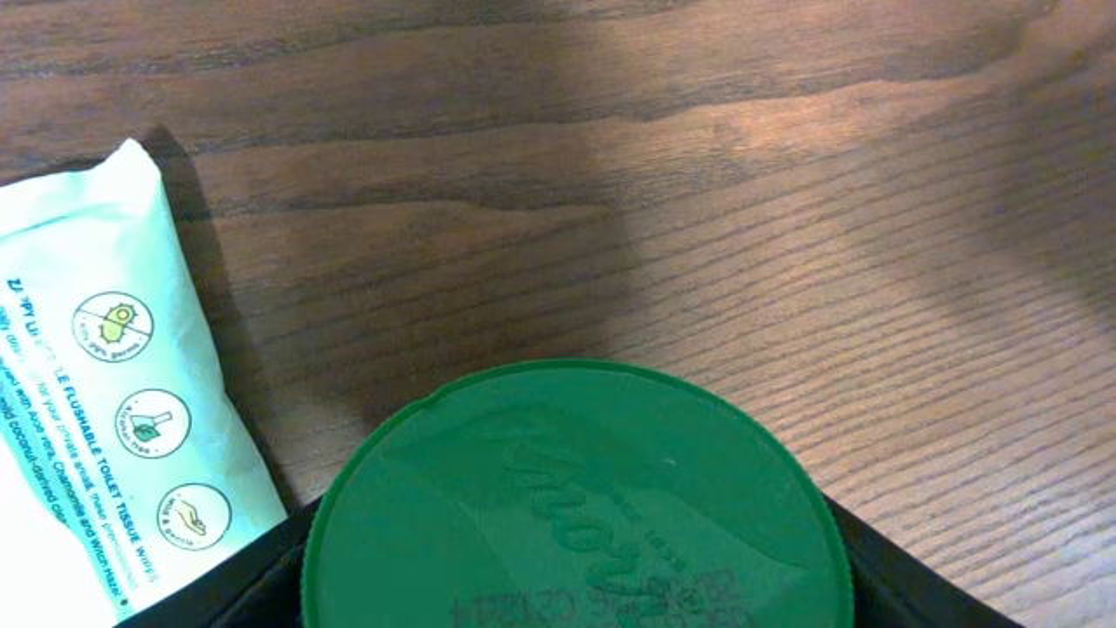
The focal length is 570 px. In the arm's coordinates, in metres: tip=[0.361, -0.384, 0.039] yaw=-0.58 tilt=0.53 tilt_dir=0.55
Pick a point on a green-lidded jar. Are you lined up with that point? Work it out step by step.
Green-lidded jar: at (576, 498)
Going straight down, the gripper lands at: (556, 515)
Error right in the picture ≈ -0.004 m
Error up in the picture ≈ 0.012 m
Picture right, in the arm's axes = (cos(yaw), sin(yaw)) = (cos(-0.58), sin(-0.58)) = (0.836, -0.548)
Picture up, in the arm's axes = (-sin(yaw), cos(yaw)) = (0.548, 0.836)
Move = error right * picture right + error up * picture up = -0.004 * (0.836, -0.548) + 0.012 * (0.548, 0.836) = (0.003, 0.012) m
Goal = tip + move = (0.361, -0.384) + (0.003, 0.012) = (0.364, -0.372) m
Distance to move = sqrt(0.003^2 + 0.012^2) = 0.012 m
Lined up (within 0.02 m)? 0.012 < 0.02, so yes
